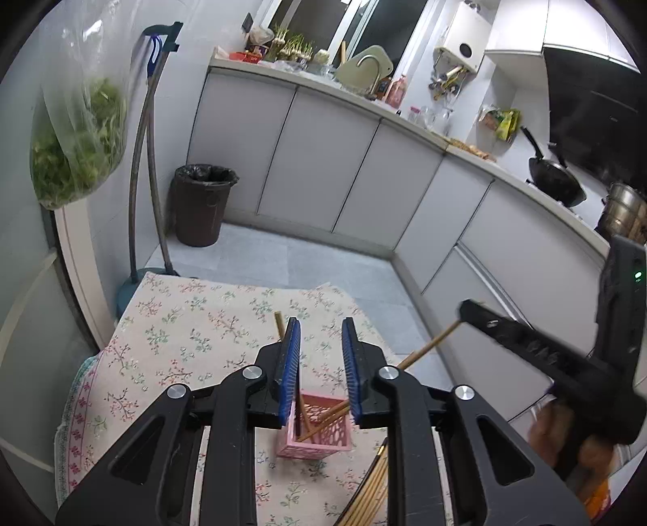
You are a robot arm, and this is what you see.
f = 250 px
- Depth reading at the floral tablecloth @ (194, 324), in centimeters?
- It's roughly 40.2 centimeters from the lens.
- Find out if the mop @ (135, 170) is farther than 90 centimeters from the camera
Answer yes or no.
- no
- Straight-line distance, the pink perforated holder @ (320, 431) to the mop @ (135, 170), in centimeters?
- Around 62.6 centimeters.
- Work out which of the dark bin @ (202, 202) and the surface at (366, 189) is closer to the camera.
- The dark bin @ (202, 202), by the look of it.
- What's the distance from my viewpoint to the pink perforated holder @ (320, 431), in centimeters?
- Its depth is about 30.2 centimeters.
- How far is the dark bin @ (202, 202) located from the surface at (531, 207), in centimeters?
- I get 122.3 centimeters.
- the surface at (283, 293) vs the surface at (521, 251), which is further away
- The surface at (521, 251) is farther.
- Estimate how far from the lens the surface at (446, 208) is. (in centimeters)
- Roughly 108.8 centimeters.
